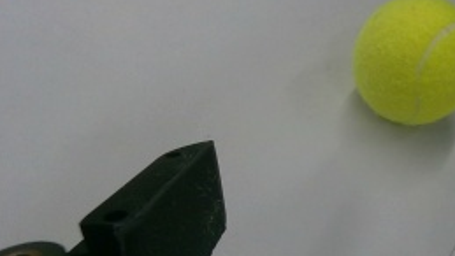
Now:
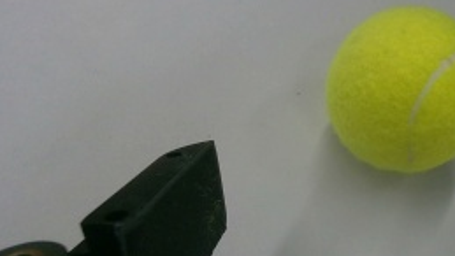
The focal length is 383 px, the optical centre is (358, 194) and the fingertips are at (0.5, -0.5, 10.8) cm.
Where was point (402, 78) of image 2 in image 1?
[411, 40]
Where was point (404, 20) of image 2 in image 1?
[414, 0]
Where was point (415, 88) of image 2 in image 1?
[421, 48]
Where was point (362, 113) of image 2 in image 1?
[381, 68]
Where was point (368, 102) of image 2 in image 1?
[385, 59]
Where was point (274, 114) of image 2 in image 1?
[308, 83]
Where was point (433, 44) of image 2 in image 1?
[435, 17]
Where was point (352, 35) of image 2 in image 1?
[375, 13]
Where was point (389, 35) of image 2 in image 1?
[402, 11]
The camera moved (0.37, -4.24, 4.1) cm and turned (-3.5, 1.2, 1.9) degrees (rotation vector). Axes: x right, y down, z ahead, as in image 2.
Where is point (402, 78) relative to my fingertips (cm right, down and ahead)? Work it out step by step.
Same point in image 1: (411, 40)
Lens distortion: small
Corrected for the turn = (411, 40) rotated by (3.5, -1.2, -1.9) degrees = (399, 11)
Shift in y = 11 − 78 = -67 px
Pixels from centre = 11 − 194 = -183 px
Depth = (focal length × move down − pixels from centre × move ahead) / shift = (383 × (-4.24) − (-183) × 4.1) / (-67) = (-1623.92 − (-750.3)) / (-67) = -873.62 / (-67) = 13.0 cm
Right of the camera = (x − centre x) × depth / focal length = (402 − 358) × 13.0 / 383 = 1.5 cm
Down from the camera = (y − centre y) × depth / focal length = (78 − 194) × 13.0 / 383 = -3.9 cm
From the fingertips = (right, down, depth) − fingertips = (1.5, -3.9, 13.0) − (0.5, -0.5, 10.8) = (1.0, -3.4, 2.2) cm
Is that point where the fingertips would close? no
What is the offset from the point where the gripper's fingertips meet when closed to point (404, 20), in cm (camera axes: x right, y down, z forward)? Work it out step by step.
Same point in image 1: (414, 0)
Lens distortion: small
Corrected for the turn = (414, 0) rotated by (3.5, -1.2, -1.9) degrees = (401, -31)
Shift in y = -31 − 20 = -51 px
Pixels from centre = -31 − 194 = -225 px
Depth = (focal length × move down − pixels from centre × move ahead) / shift = (383 × (-4.24) − (-225) × 4.1) / (-51) = (-1623.92 − (-922.5)) / (-51) = -701.42 / (-51) = 13.8 cm
Right of the camera = (x − centre x) × depth / focal length = (404 − 358) × 13.8 / 383 = 1.7 cm
Down from the camera = (y − centre y) × depth / focal length = (20 − 194) × 13.8 / 383 = -6.3 cm
From the fingertips = (right, down, depth) − fingertips = (1.7, -6.3, 13.8) − (0.5, -0.5, 10.8) = (1.2, -5.8, 3.0) cm
Is that point where the fingertips would close? no
